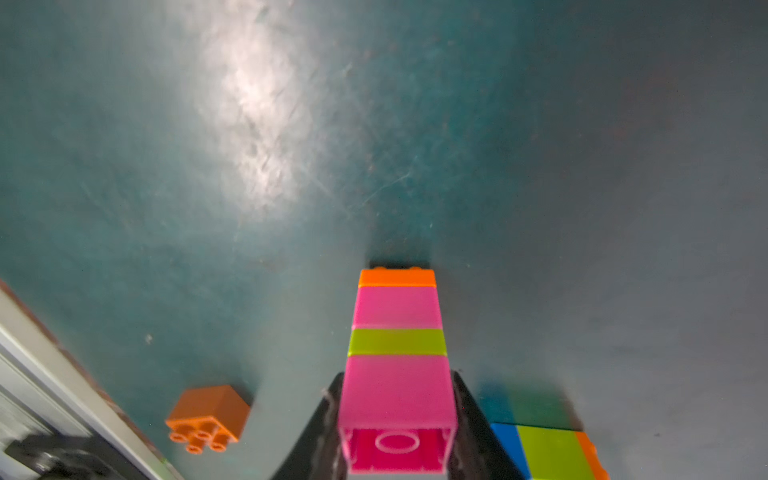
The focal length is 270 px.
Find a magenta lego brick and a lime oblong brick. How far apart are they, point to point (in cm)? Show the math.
Magenta lego brick: at (388, 307), depth ≈ 9.9 cm
Lime oblong brick: at (372, 341), depth ≈ 8.8 cm
Difference across the image ≈ 0.9 cm
Depth difference = 9.9 − 8.8 = 1.1 cm
Straight-line distance = √(difference across the image² + depth difference²) = √(0.9² + 1.1²) = 1.4 cm
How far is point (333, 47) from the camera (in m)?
0.08
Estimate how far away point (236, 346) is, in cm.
15.6
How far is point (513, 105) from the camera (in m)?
0.09
